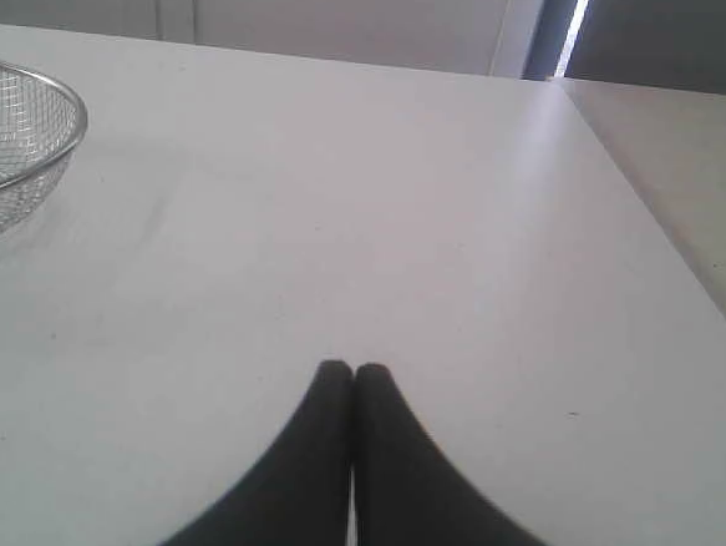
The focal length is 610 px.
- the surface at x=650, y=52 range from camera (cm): 91.3
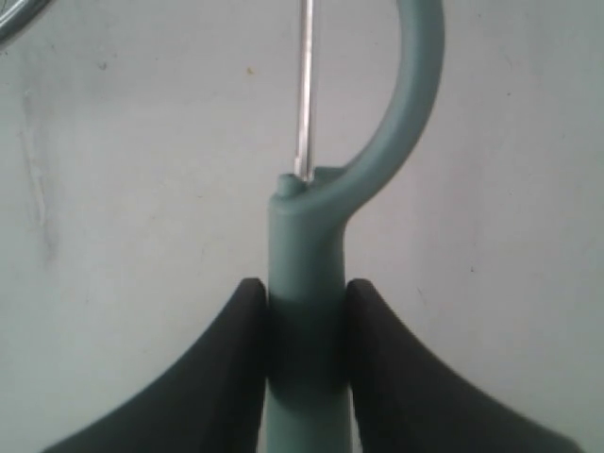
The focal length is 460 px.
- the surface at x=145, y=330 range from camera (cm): 23.3
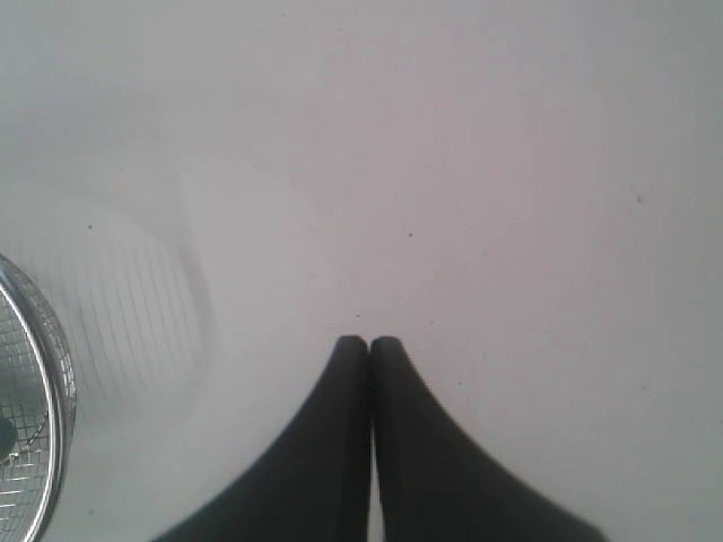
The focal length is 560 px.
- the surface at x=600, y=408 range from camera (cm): 25.7
